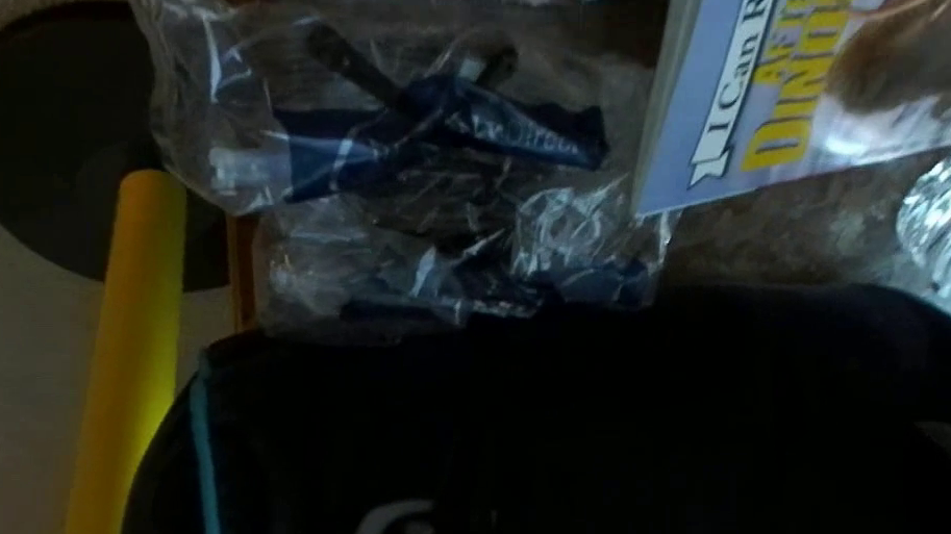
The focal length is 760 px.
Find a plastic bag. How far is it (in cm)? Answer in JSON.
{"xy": [398, 108], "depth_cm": 21.0}
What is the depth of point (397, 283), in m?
0.244
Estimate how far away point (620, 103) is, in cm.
25.1
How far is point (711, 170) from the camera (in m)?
0.284
